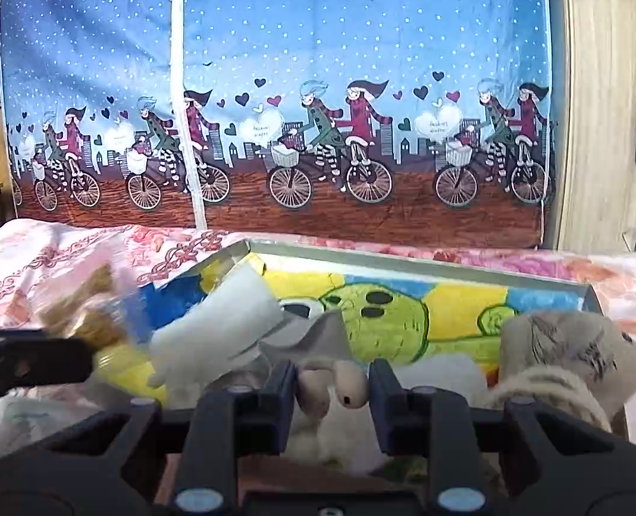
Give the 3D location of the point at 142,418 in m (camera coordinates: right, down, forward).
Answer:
(-0.036, 0.032, 0.081)

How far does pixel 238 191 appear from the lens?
987mm

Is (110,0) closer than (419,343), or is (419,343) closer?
(419,343)

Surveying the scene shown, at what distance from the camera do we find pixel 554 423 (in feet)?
0.252

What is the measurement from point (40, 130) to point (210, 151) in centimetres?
56.5

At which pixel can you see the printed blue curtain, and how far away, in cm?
[337, 27], 83.7 cm

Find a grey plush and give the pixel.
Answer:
[568, 347]

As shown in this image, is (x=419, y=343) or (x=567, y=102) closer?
(x=419, y=343)

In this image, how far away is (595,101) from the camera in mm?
748

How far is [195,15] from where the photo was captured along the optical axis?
0.865 meters

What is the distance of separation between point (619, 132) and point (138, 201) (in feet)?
3.713

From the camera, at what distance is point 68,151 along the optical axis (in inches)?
41.19

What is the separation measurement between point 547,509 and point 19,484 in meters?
0.081

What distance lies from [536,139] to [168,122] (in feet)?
2.724

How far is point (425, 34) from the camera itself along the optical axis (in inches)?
32.06

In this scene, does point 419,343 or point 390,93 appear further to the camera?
point 390,93

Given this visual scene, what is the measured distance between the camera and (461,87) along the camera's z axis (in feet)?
2.743

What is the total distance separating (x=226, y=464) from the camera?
0.067 meters

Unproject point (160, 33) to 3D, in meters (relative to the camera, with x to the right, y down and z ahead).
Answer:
(-0.378, -0.539, 0.915)
